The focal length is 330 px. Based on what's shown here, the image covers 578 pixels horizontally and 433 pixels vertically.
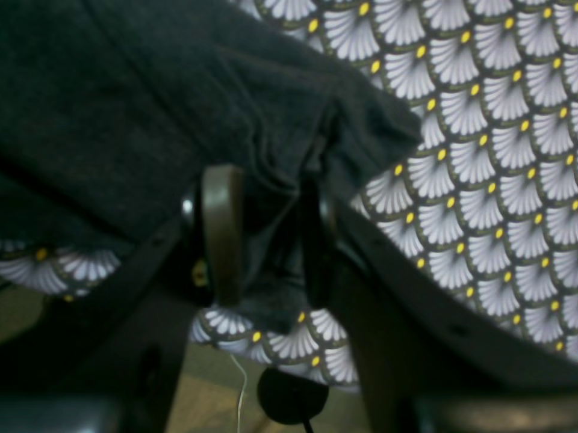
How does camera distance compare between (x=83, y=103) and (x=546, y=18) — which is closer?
(x=83, y=103)

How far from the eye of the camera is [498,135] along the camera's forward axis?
0.199 m

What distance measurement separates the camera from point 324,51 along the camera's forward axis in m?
0.170

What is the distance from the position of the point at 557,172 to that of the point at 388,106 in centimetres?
13.7

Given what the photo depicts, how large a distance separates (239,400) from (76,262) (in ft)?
3.247

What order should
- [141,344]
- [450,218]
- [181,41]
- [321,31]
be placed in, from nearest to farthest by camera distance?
[141,344] < [181,41] < [321,31] < [450,218]

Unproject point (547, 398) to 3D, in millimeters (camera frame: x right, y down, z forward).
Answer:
(33, 23, 43)

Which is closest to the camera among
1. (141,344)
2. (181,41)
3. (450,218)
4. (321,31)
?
(141,344)

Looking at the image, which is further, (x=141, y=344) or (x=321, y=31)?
(x=321, y=31)

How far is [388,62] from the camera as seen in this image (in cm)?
17.9

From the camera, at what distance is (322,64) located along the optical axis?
0.471 feet

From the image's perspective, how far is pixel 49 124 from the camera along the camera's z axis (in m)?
0.130

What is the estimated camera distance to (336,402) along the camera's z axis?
3.449 ft

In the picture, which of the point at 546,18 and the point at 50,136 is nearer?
the point at 50,136

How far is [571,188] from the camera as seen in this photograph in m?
0.215

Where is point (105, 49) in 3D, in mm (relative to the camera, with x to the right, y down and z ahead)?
(-74, -67, 127)

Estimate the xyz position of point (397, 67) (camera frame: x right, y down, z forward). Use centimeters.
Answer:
(5.8, -8.0, 18.0)

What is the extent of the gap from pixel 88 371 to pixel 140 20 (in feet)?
0.425

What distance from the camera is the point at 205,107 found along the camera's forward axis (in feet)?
0.450

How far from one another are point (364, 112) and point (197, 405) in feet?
3.478

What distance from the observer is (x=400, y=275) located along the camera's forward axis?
0.073 metres

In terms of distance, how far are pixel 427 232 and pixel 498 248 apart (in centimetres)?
4.9

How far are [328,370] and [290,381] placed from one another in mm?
911
